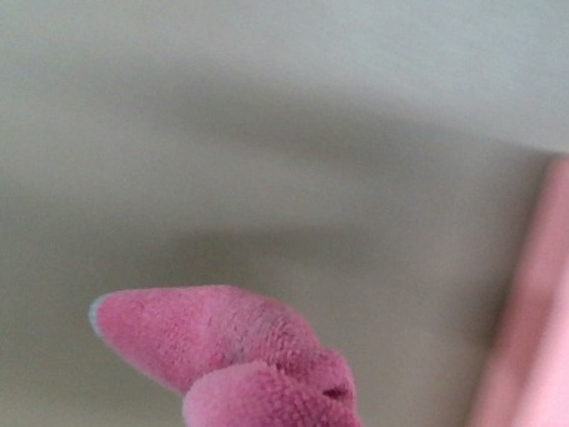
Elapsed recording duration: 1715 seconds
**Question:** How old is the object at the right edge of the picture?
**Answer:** The photo cannot show its age.

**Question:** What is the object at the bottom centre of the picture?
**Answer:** A pink fuzzy cloth.

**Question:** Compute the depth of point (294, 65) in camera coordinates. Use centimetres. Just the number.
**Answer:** 35.3

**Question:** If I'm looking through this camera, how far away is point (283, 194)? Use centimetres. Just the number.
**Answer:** 37.5

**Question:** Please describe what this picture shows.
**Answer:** The picture shows a folded pink fuzzy cloth in front of a plain grey surface, with a blurry pink object at the right edge.

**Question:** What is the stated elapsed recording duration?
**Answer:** 1715 seconds.

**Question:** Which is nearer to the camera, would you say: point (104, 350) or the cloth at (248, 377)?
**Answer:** cloth at (248, 377)

